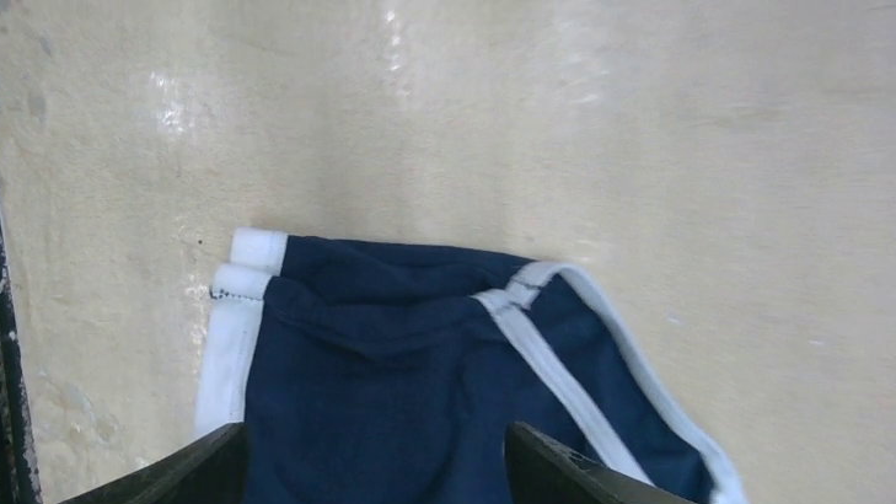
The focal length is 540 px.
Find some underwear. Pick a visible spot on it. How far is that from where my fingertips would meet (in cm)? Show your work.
Where the fingertips would meet: at (376, 433), depth ≈ 14.6 cm
Underwear: at (391, 347), depth ≈ 18.5 cm
Ahead = object depth - fingertip depth = 18.5 - 14.6 = 3.9 cm
Right of the fingertips ≈ 0.5 cm
Down from the fingertips ≈ -2.0 cm
Distance = √(ahead² + right² + down²) = √(3.9² + 0.5² + (-2.0)²) = 4.4 cm
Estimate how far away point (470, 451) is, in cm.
19.5
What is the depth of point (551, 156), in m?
0.187
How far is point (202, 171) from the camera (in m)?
0.184
